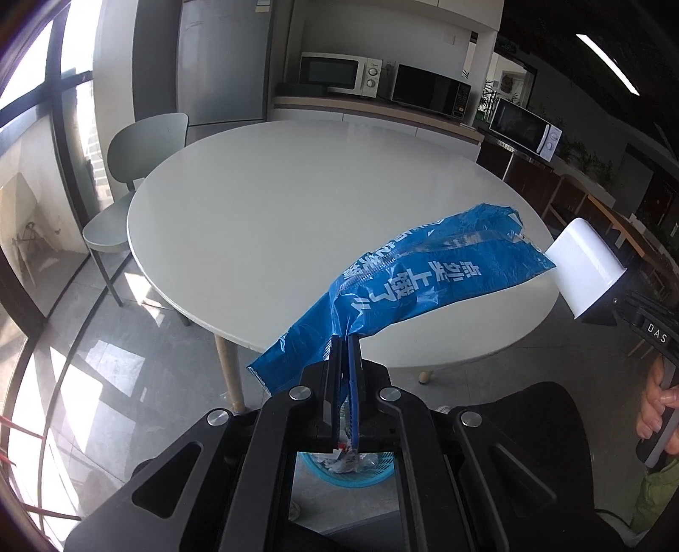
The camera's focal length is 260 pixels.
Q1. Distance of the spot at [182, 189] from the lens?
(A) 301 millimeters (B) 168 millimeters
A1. A

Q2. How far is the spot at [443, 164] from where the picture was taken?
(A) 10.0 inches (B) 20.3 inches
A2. B

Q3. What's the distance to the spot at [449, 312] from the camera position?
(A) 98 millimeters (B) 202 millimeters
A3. B

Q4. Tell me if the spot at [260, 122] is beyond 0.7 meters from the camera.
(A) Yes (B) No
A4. A

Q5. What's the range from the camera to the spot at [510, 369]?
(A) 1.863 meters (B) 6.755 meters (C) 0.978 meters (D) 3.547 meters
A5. C

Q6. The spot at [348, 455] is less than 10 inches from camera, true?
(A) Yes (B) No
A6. B

